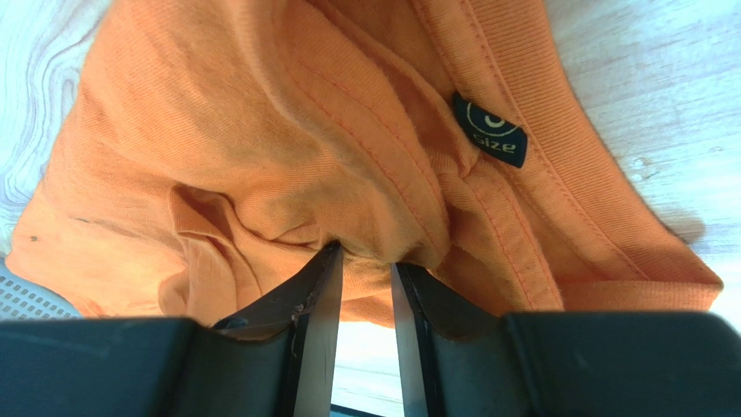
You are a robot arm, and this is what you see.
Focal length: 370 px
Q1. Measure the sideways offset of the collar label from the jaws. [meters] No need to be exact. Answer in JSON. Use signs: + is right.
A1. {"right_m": 0.03}

